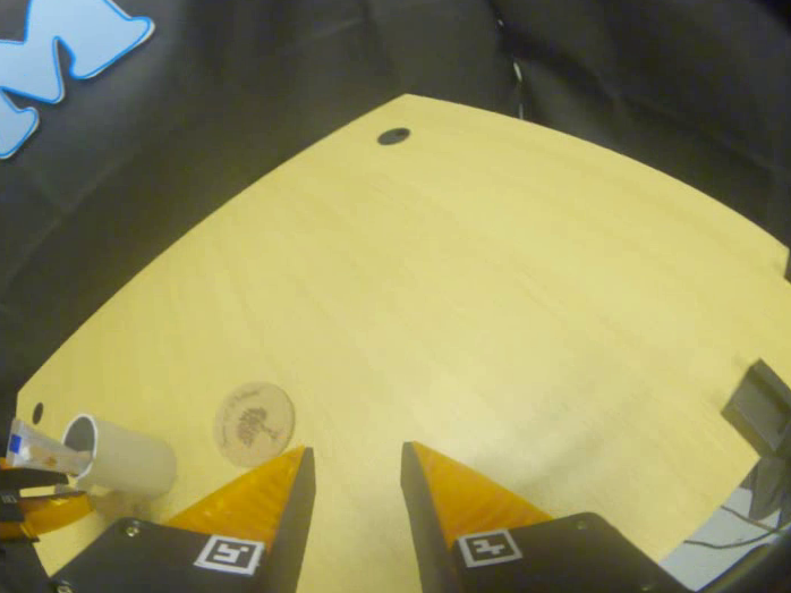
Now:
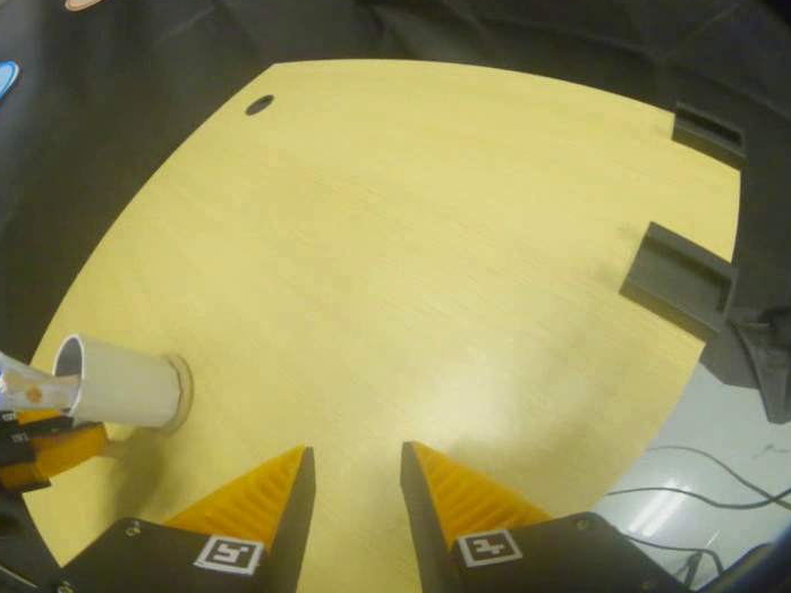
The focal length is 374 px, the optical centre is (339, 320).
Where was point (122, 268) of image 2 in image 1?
[214, 267]
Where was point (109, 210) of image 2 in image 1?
[206, 201]
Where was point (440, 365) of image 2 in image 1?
[563, 454]
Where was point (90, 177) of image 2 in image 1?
[196, 162]
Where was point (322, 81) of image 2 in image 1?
[464, 126]
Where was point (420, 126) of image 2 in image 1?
[572, 205]
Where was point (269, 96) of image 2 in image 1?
[404, 130]
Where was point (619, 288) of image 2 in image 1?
[721, 409]
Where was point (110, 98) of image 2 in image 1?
[239, 85]
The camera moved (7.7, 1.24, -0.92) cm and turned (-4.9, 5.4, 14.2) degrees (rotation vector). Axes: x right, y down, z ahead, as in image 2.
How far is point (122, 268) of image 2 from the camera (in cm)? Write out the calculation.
Match in image 1: (214, 267)
Lens distortion: too large to triangulate
Depth by eye ≈ 46.6 cm
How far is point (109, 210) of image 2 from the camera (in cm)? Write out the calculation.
Match in image 1: (206, 201)
Lens distortion: too large to triangulate
Depth by eye ≈ 57.4 cm
